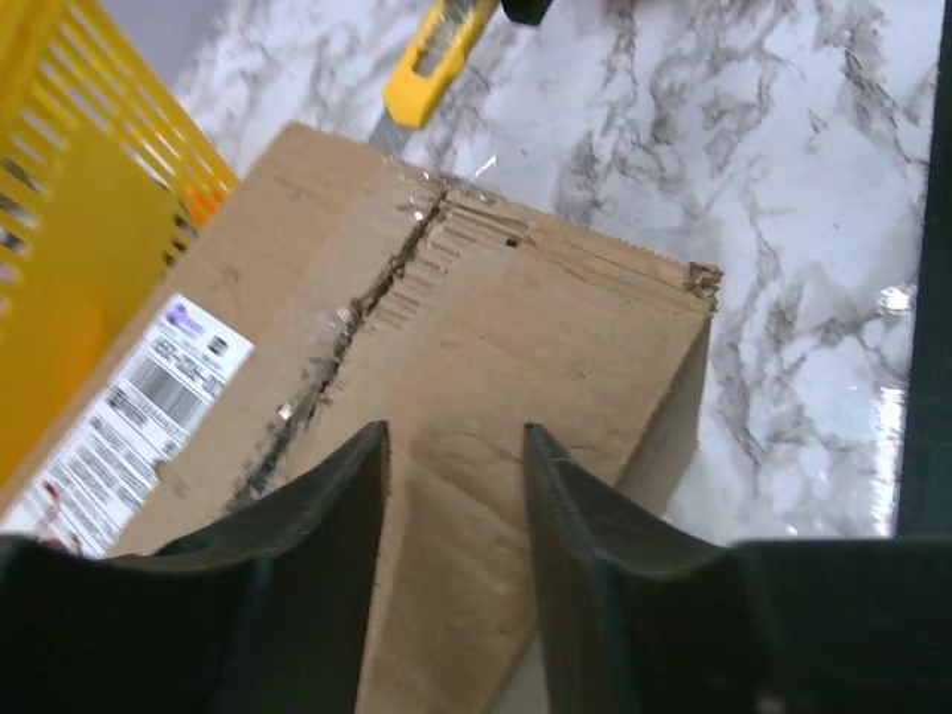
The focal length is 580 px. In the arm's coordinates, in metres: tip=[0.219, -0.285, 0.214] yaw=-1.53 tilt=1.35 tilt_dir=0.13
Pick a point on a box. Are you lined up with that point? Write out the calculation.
Box: pixel (402, 296)
Where the gripper would land, going straight down: (465, 446)
Offset right in the image ~ -0.021 m
Offset up in the image ~ 0.050 m
Image right, in the arm's axes = (cos(yaw), sin(yaw)) = (cos(-1.53), sin(-1.53)) = (0.041, -0.999)
Image up, in the arm's axes = (-sin(yaw), cos(yaw)) = (0.999, 0.041)
Move = offset right * image right + offset up * image up = -0.021 * (0.041, -0.999) + 0.050 * (0.999, 0.041) = (0.049, 0.023) m
Target = tip + move = (0.219, -0.285) + (0.049, 0.023) = (0.268, -0.262) m
Length of the move = sqrt(0.049**2 + 0.023**2) = 0.054 m
Lined up (within 0.02 m)? 0.054 >= 0.02, so no
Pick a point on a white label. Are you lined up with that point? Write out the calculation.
White label: pixel (91, 487)
Where the gripper would land, going straight down: (465, 446)
Offset right in the image ~ -0.135 m
Offset up in the image ~ 0.000 m
Image right, in the arm's axes = (cos(yaw), sin(yaw)) = (cos(-1.53), sin(-1.53)) = (0.041, -0.999)
Image up, in the arm's axes = (-sin(yaw), cos(yaw)) = (0.999, 0.041)
Move = offset right * image right + offset up * image up = -0.135 * (0.041, -0.999) + 0.000 * (0.999, 0.041) = (-0.006, 0.135) m
Target = tip + move = (0.219, -0.285) + (-0.006, 0.135) = (0.213, -0.150) m
Length of the move = sqrt((-0.006)**2 + 0.135**2) = 0.135 m
Lined up (within 0.02 m)? 0.135 >= 0.02, so no
